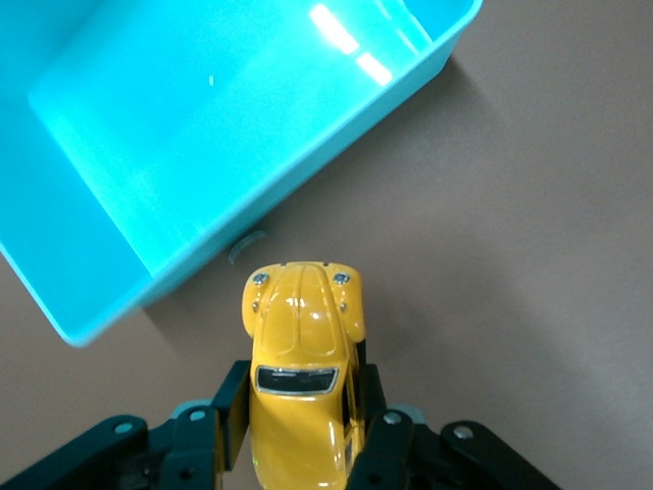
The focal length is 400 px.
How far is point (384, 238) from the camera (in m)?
0.310
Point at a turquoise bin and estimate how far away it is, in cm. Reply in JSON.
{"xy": [184, 134], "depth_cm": 33.7}
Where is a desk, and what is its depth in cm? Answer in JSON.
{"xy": [531, 226], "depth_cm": 28.5}
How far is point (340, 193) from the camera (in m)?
0.312
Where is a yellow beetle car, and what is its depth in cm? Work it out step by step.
Position in the image: (302, 383)
Endpoints: (250, 377), (358, 374)
Span in the image = √((358 - 250)² + (377 - 374)²) = 108 px
True span ≈ 4.0 cm
Depth = focal length × true span / span in the image = 400 × 4.0 / 108 = 14.8 cm
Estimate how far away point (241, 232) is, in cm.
33.2
